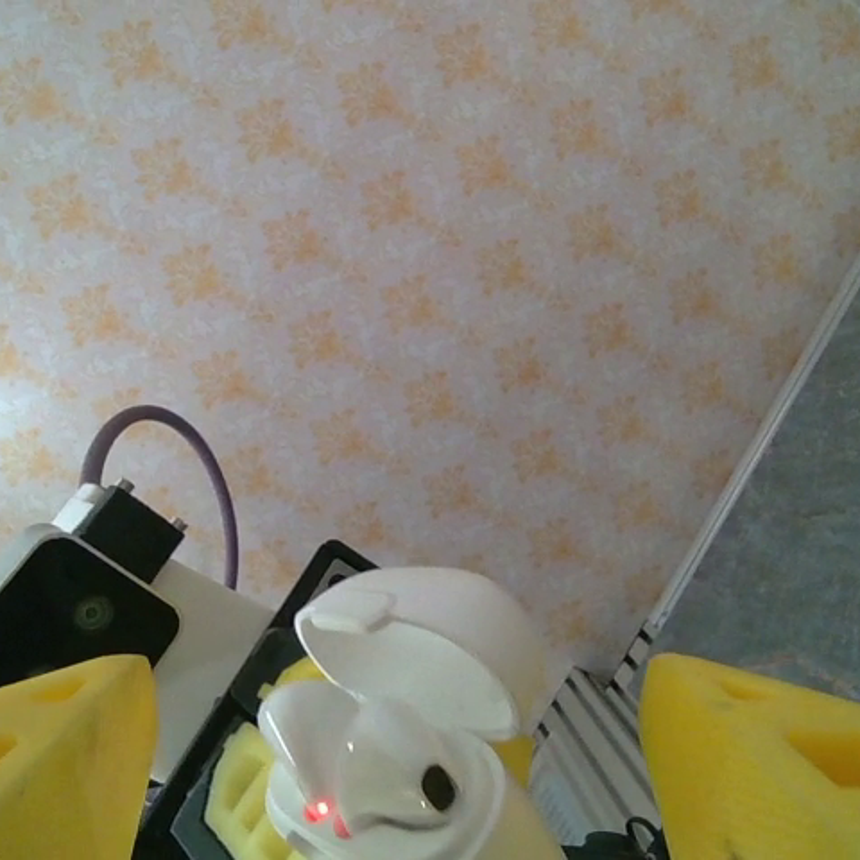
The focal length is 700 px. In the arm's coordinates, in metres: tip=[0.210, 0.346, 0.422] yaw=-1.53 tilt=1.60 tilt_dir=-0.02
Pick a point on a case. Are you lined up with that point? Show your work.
Case: at (407, 816)
Going straight down, the gripper lands at: (440, 706)
Gap right in the image ≈ -0.012 m
Gap up in the image ≈ -0.009 m
Image right, in the arm's axes = (cos(yaw), sin(yaw)) = (cos(-1.53), sin(-1.53)) = (0.041, -0.999)
Image up, in the arm's axes = (-sin(yaw), cos(yaw)) = (0.999, 0.041)
Move = gap right × image right + gap up × image up = -0.012 × (0.041, -0.999) + (-0.009) × (0.999, 0.041) = (-0.009, 0.012) m
New position = tip + move = (0.210, 0.346) + (-0.009, 0.012) = (0.201, 0.358) m
Length of the move = √((-0.009)² + 0.012²) = 0.015 m
Lined up (within 0.02 m)? 0.015 < 0.02, so yes
